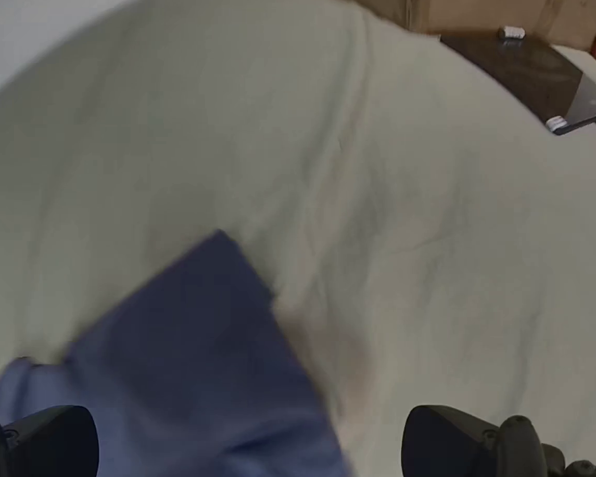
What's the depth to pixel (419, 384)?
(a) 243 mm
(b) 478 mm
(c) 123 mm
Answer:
(c) 123 mm
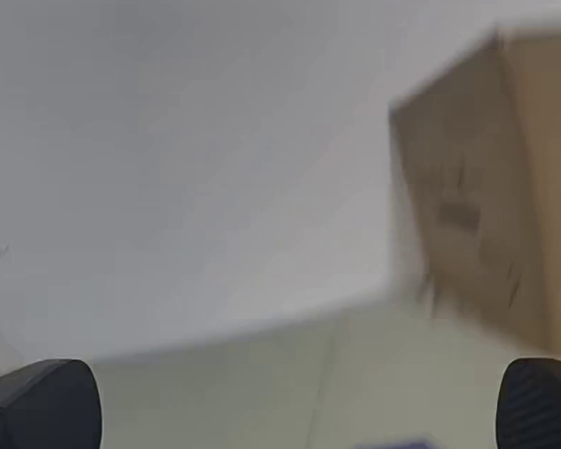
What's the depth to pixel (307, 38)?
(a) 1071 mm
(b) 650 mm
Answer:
(a) 1071 mm
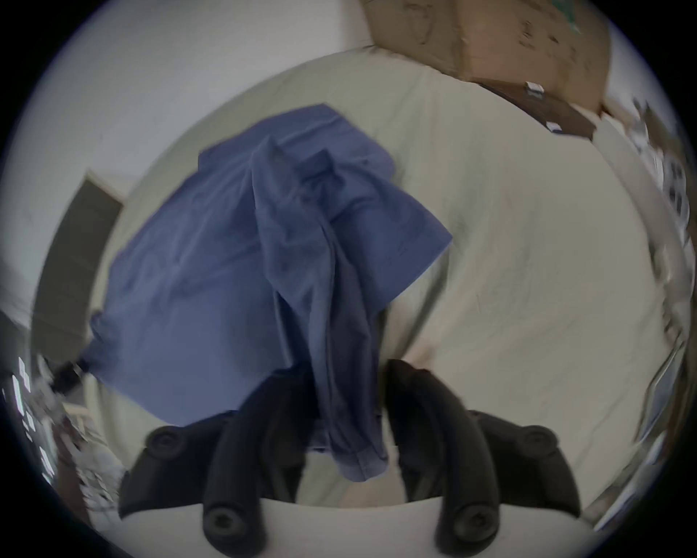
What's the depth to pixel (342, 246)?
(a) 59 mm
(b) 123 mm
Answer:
(b) 123 mm
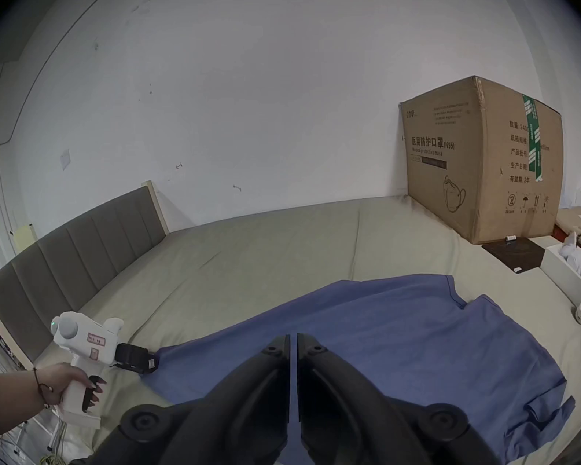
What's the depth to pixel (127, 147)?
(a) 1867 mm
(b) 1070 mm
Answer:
(b) 1070 mm
